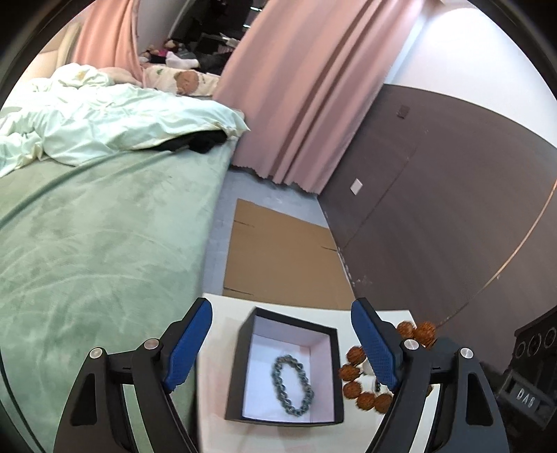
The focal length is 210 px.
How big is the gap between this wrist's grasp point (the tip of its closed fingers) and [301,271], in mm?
951

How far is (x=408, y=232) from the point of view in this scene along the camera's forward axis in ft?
2.82

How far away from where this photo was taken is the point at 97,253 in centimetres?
21.1

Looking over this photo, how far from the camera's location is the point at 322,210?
5.512 feet

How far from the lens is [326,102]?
122.0 cm

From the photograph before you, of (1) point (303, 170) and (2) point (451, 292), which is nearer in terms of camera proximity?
(2) point (451, 292)

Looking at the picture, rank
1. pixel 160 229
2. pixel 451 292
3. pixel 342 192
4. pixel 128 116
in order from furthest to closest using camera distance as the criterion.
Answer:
pixel 342 192 > pixel 451 292 > pixel 128 116 > pixel 160 229

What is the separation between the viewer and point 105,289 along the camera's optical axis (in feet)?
0.62

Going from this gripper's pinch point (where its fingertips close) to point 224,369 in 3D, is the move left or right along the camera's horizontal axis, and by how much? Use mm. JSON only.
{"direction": "left", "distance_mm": 61}

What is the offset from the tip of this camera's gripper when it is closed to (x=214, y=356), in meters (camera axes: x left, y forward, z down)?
(0.072, 0.074, 0.091)

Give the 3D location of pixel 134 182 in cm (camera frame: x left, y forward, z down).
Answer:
(29.2, 34.7, -12.0)

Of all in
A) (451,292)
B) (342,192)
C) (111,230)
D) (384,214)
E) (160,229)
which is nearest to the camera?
(111,230)

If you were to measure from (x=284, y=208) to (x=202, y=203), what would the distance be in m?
1.08

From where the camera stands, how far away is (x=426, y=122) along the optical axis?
32.07 inches

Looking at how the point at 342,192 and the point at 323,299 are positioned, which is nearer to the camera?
the point at 323,299

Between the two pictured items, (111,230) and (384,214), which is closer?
(111,230)

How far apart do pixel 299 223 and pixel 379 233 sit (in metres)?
0.54

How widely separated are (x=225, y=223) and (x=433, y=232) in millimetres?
992

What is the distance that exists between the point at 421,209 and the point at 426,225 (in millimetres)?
90

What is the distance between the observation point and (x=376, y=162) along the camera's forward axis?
3.876 feet

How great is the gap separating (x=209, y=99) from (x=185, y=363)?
160.1 centimetres

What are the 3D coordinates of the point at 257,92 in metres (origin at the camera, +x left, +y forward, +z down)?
(0.150, 1.179, -1.000)

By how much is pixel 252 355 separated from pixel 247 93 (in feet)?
4.96

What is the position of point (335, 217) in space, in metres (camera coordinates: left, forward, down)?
(-0.391, 1.481, -0.178)

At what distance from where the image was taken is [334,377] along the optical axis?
0.19m

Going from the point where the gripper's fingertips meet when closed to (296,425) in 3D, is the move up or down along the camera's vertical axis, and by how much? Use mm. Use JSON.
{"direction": "down", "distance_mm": 135}

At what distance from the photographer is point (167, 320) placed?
21.2 cm
